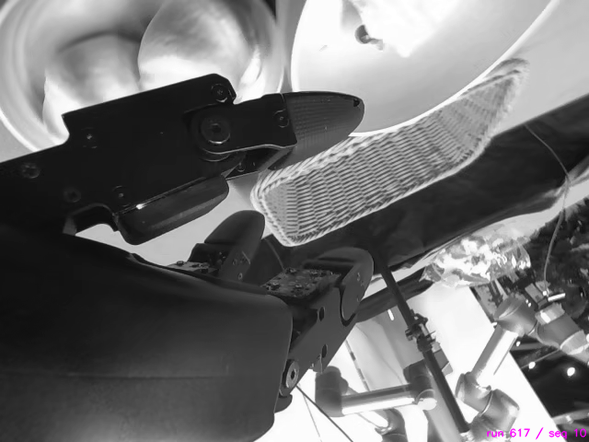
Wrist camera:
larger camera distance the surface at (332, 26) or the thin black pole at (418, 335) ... the thin black pole at (418, 335)
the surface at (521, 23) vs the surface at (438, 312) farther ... the surface at (438, 312)
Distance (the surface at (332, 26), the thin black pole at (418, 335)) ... 71.7 centimeters
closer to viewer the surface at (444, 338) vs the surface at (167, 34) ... the surface at (167, 34)
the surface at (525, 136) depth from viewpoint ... 97.1 centimeters
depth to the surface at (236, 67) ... 23.8 centimeters
